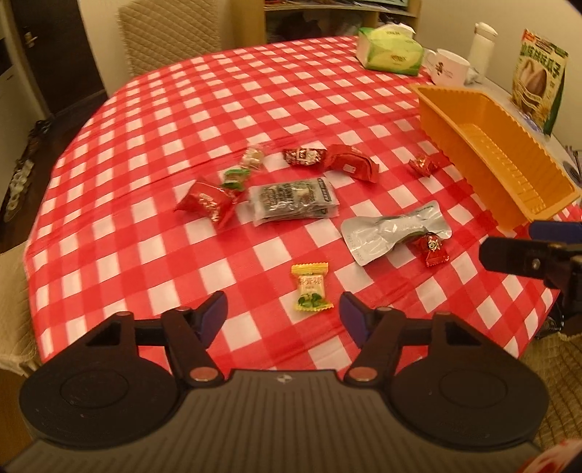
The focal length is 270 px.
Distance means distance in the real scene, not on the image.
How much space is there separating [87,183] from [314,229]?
12.95 inches

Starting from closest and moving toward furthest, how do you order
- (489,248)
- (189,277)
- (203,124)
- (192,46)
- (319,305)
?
(489,248)
(319,305)
(189,277)
(203,124)
(192,46)

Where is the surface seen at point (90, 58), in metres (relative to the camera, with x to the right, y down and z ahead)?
(-1.909, -1.693, 1.746)

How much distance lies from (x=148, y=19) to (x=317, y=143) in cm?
105.4

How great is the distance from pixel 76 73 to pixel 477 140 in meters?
3.168

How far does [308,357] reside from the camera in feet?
0.650

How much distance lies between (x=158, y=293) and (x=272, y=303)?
0.108 m

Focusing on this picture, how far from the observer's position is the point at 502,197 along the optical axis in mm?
239

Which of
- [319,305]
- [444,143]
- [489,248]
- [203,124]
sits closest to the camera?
[489,248]

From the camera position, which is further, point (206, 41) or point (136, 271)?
point (206, 41)

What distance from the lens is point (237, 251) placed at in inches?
10.04

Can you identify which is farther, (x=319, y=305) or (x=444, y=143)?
(x=444, y=143)

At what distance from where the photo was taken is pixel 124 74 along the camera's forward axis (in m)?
1.031

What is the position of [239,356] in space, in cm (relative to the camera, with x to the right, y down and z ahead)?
(-3.6, 10.1, 19.9)

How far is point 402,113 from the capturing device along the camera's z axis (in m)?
0.392

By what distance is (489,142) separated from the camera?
371 mm

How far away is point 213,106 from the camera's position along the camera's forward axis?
0.408 metres

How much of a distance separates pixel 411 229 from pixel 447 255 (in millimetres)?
48

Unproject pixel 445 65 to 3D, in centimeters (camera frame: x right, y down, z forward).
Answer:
(34.8, -35.6, 42.9)

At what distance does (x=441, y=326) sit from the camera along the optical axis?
0.250 ft

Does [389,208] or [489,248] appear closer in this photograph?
[489,248]

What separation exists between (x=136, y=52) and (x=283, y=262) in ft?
3.798

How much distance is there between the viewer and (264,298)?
0.229 m
